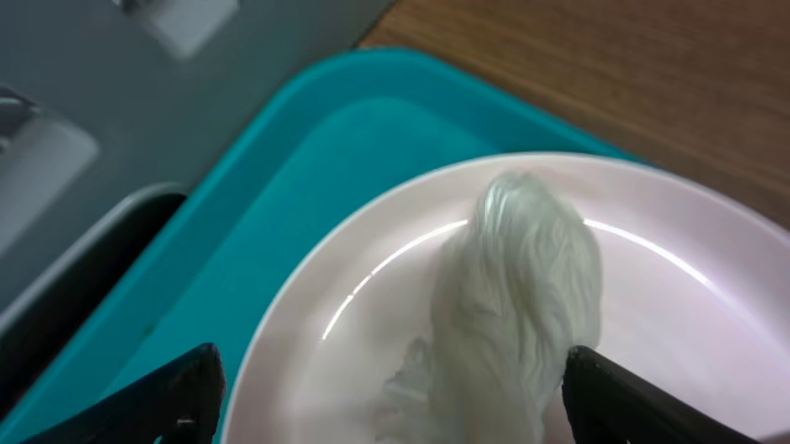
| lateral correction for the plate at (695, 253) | right |
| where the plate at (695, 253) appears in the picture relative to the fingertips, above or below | above |
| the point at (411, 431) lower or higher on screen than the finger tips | lower |
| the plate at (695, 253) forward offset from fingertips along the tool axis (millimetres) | 38 |
